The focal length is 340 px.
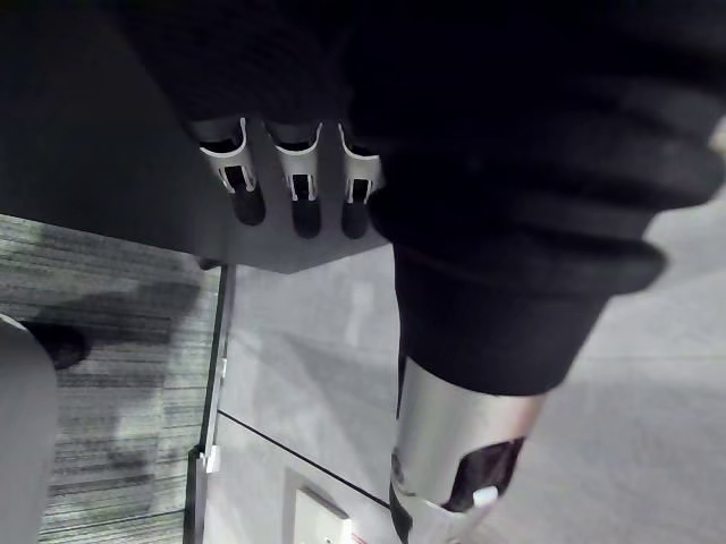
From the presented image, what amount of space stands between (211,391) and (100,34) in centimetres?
65.1

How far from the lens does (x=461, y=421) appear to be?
0.229ft

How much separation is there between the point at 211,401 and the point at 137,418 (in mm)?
115

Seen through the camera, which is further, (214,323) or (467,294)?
(214,323)

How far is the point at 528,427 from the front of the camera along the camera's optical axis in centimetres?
7.5

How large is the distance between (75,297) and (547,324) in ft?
2.263

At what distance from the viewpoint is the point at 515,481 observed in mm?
190

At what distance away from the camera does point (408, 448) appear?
3.20 inches

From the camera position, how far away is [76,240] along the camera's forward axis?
1.778ft

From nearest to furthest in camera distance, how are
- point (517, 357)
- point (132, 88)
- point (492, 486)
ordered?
1. point (517, 357)
2. point (492, 486)
3. point (132, 88)

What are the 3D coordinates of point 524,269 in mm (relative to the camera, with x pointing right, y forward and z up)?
(23, 52, 2)

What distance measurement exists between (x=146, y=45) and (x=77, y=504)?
75.1 centimetres

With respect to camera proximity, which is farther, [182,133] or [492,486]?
[182,133]

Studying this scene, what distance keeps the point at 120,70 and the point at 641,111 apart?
155 millimetres

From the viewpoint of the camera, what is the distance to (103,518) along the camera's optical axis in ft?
1.798

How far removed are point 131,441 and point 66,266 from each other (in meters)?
0.304

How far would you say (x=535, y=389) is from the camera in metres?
0.066

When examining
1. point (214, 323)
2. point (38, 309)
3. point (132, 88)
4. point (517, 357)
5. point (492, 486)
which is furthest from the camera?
point (214, 323)

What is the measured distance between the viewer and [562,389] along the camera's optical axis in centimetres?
17.7

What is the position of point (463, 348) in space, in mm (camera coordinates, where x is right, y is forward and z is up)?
(17, 64, -12)

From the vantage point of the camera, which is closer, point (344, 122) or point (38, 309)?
point (344, 122)

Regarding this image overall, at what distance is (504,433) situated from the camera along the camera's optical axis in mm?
70

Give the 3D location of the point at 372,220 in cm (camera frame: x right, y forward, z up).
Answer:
(0.0, 6.6, 1.2)
